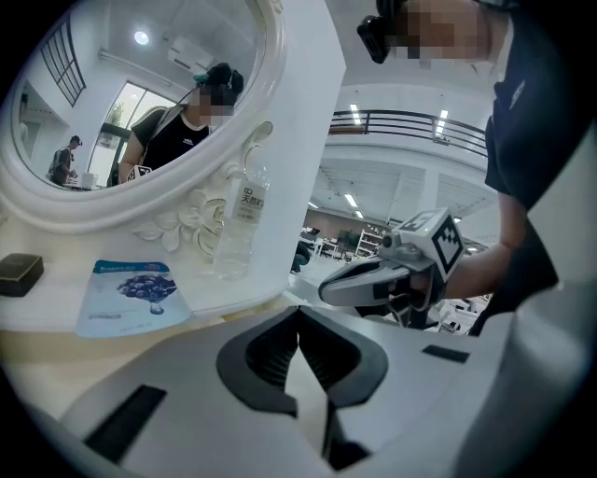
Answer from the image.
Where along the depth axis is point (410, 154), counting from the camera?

1.71 meters from the camera.

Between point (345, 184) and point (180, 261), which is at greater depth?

That's point (345, 184).

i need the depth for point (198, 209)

About 0.21 meters.

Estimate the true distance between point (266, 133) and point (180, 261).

It comes to 0.32 meters.

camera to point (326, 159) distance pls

The depth is 2.58 meters.

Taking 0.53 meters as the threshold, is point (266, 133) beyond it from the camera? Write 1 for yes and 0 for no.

0

